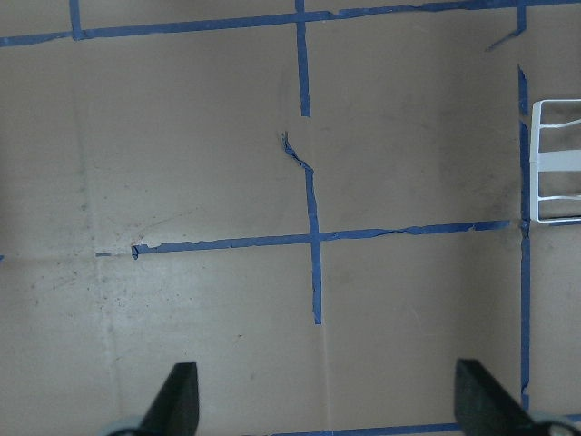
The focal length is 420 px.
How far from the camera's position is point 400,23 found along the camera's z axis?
1.473 ft

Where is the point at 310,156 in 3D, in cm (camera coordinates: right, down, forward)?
(1.6, -6.5, 46.5)

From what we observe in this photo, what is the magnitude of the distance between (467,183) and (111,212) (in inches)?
15.75

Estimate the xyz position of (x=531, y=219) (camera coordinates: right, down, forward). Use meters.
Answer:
(0.264, 0.005, 0.470)

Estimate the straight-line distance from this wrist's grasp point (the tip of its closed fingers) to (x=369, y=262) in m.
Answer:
0.327

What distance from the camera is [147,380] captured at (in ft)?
1.622

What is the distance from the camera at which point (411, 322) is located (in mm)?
486

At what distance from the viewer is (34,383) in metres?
0.496

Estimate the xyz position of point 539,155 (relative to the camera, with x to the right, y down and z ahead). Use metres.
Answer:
(0.267, -0.065, 0.458)

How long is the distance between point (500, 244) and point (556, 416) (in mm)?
224

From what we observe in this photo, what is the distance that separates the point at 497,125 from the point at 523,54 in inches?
3.14

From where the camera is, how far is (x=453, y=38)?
451 mm

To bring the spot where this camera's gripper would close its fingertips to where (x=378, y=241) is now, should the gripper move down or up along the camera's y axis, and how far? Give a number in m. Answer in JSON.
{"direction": "up", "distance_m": 0.031}

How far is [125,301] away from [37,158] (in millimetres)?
187

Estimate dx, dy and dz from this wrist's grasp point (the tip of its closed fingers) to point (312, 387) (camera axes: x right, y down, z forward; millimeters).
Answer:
(9, 143, 335)

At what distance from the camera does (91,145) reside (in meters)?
0.464

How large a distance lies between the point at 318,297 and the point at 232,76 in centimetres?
26.4

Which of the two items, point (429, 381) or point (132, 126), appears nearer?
point (132, 126)

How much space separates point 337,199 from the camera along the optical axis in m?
0.470

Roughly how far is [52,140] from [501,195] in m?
0.504

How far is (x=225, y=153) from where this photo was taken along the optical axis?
465 mm

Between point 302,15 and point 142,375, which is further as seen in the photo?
point 142,375

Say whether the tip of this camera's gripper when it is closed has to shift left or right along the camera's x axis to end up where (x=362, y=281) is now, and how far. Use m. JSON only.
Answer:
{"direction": "right", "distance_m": 0.066}

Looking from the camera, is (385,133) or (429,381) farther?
(429,381)

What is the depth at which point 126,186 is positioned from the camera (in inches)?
18.47
